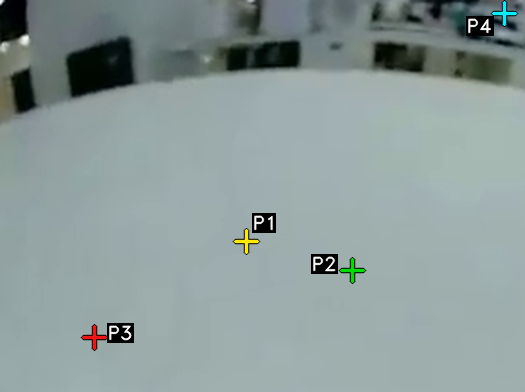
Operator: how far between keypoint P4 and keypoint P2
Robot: 6284 millimeters
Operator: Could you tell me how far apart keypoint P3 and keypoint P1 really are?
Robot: 105 millimeters
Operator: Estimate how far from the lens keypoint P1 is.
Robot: 232 millimeters
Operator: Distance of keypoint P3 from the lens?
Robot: 177 millimeters
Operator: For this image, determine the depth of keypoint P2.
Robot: 195 millimeters
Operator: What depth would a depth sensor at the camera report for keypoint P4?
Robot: 4588 millimeters
